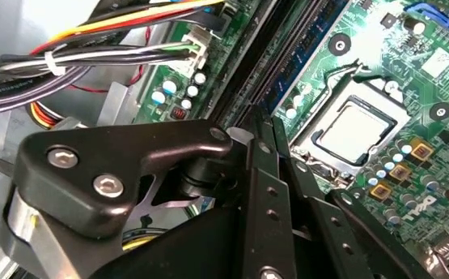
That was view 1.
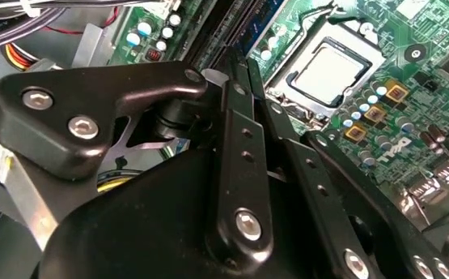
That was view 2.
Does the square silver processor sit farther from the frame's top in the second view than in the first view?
no
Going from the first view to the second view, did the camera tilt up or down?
down
